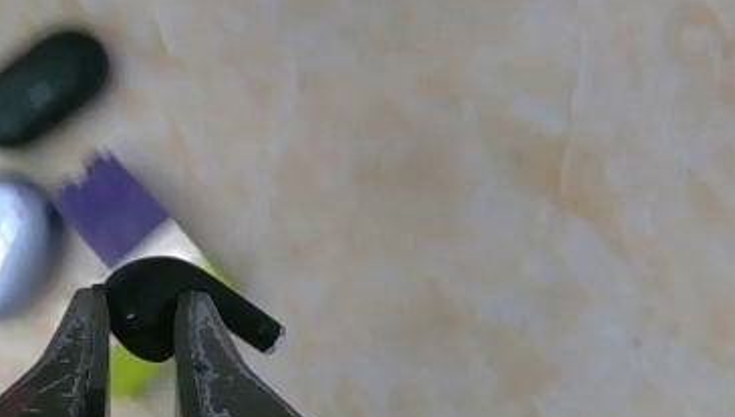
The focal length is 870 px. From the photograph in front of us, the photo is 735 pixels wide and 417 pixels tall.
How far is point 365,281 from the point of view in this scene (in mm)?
376

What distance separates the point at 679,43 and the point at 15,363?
0.32 meters

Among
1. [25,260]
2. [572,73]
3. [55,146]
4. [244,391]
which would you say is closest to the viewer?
[244,391]

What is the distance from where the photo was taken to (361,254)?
378mm

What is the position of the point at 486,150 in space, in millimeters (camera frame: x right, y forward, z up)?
(48, 389, 25)

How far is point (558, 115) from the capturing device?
39.4 cm

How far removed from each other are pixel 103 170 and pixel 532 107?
0.603ft

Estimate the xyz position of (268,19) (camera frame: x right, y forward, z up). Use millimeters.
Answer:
(-45, 390, 85)

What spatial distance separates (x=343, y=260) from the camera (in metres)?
0.38

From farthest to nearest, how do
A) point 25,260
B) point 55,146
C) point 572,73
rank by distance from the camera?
point 572,73 > point 55,146 > point 25,260

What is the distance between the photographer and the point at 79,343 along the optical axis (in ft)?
0.36

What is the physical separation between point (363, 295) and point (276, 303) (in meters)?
0.04

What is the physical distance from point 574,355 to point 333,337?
9.7 centimetres

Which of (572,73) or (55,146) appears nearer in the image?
(55,146)

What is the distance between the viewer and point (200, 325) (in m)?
0.12

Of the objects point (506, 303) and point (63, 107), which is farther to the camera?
point (506, 303)

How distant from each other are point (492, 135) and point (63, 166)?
0.19 metres

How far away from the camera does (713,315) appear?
0.39 metres

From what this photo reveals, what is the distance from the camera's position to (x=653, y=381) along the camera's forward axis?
38.1 centimetres

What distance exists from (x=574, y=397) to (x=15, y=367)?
0.23m

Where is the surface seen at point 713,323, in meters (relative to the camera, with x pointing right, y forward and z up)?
(0.135, 0.386, -0.046)

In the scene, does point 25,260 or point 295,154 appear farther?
point 295,154

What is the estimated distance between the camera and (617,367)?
0.38m
